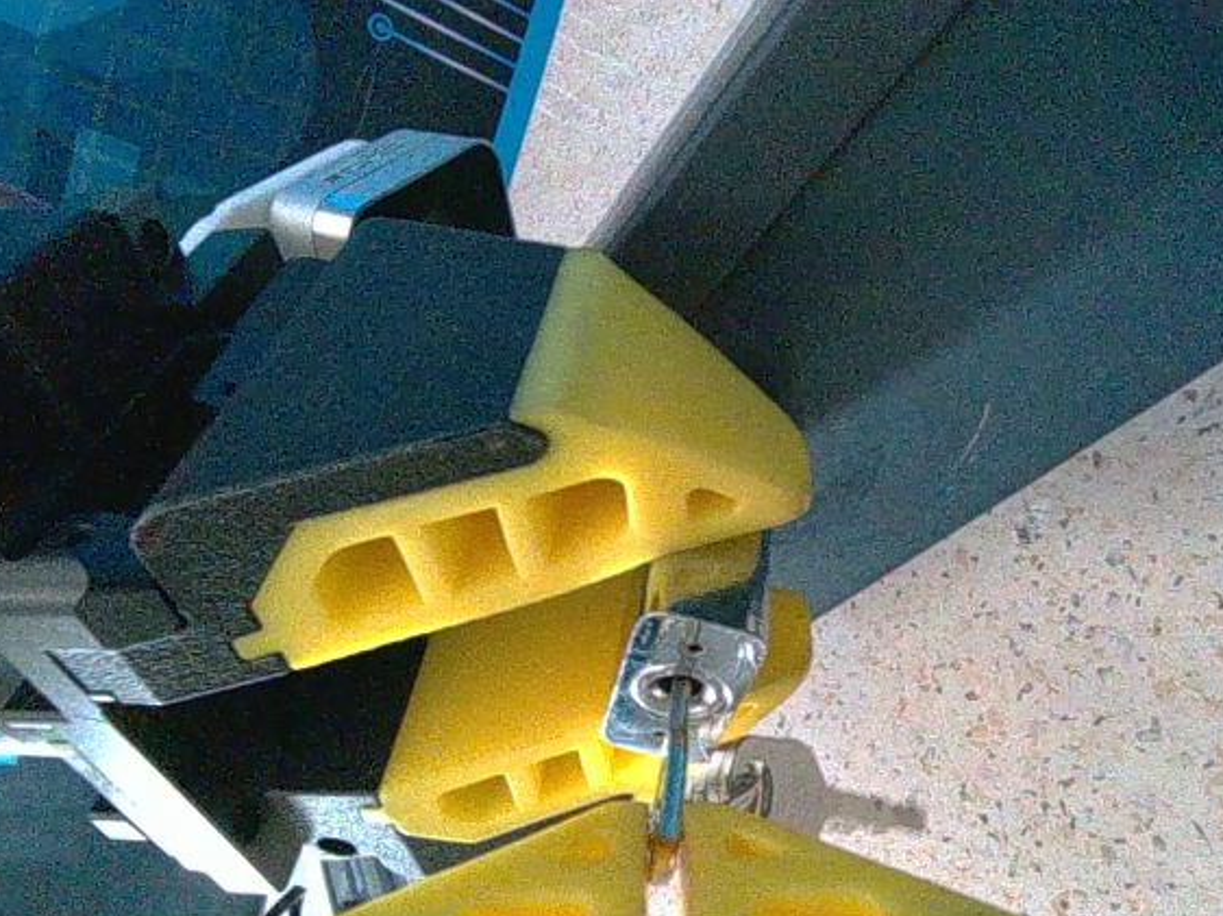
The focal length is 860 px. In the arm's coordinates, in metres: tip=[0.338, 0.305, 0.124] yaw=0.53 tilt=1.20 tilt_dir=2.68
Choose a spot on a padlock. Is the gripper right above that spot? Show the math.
Padlock: pixel (684, 677)
Going straight down, the gripper lands at: (1177, 870)
Error right in the picture: about 0.001 m
Error up in the picture: about 0.019 m
Picture right, in the arm's axes = (cos(yaw), sin(yaw)) = (cos(0.53), sin(0.53)) = (0.863, 0.506)
Picture up, in the arm's axes = (-sin(yaw), cos(yaw)) = (-0.506, 0.863)
Move = error right * picture right + error up * picture up = 0.001 * (0.863, 0.506) + 0.019 * (-0.506, 0.863) = (-0.009, 0.017) m
Goal = tip + move = (0.338, 0.305) + (-0.009, 0.017) = (0.329, 0.322) m
Distance to move = sqrt((-0.009)^2 + 0.017^2) = 0.019 m
Lined up (within 0.02 m)? 0.019 < 0.02, so yes
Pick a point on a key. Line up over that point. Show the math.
Key: pixel (666, 784)
Going straight down, the gripper lands at: (1177, 870)
Error right in the picture: about 0.003 m
Error up in the picture: about 0.007 m
Picture right, in the arm's axes = (cos(yaw), sin(yaw)) = (cos(0.53), sin(0.53)) = (0.863, 0.506)
Picture up, in the arm's axes = (-sin(yaw), cos(yaw)) = (-0.506, 0.863)
Move = error right * picture right + error up * picture up = 0.003 * (0.863, 0.506) + 0.007 * (-0.506, 0.863) = (-0.001, 0.008) m
Goal = tip + move = (0.338, 0.305) + (-0.001, 0.008) = (0.337, 0.313) m
Distance to move = sqrt((-0.001)^2 + 0.008^2) = 0.008 m
Lined up before the move (within 0.02 m)? 0.008 < 0.02, so yes
